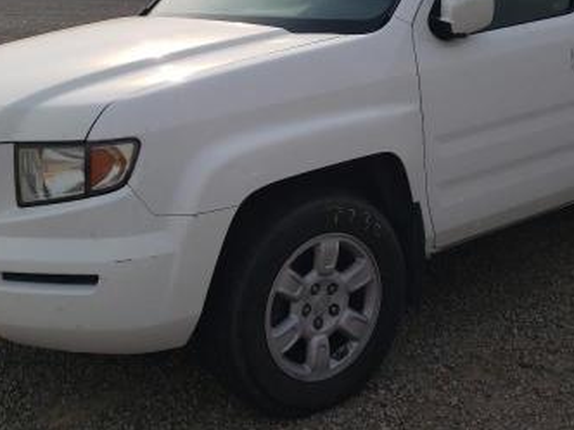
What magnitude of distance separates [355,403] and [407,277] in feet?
1.69

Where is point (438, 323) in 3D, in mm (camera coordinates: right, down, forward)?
(658, 471, 3871)

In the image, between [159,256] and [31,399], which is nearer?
[159,256]

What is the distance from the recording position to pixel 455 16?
10.3 ft

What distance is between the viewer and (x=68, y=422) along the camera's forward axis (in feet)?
10.7

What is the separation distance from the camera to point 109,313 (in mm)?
2741

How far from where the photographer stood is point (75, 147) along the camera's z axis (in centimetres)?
269

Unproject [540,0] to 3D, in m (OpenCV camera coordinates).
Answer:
(1.08, -0.92, 3.69)

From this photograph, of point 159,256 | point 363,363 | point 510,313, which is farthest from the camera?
point 510,313

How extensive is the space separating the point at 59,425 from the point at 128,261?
0.87 m

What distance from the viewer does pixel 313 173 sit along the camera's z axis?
3.10 m

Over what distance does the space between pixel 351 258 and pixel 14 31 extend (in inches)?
595

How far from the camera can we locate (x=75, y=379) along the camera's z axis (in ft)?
11.6

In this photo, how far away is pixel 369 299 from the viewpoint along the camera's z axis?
3.25 m

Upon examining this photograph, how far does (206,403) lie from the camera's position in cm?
332

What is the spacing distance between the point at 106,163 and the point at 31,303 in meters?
0.49

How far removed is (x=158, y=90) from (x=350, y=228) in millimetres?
836

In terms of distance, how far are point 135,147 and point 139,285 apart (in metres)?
0.41

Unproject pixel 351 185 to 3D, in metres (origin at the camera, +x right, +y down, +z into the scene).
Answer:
(0.24, -0.11, 3.26)

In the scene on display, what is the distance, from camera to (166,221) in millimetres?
2717

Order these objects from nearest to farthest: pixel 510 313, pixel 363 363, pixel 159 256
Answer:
1. pixel 159 256
2. pixel 363 363
3. pixel 510 313

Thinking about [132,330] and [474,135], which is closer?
[132,330]

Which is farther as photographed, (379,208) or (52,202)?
(379,208)
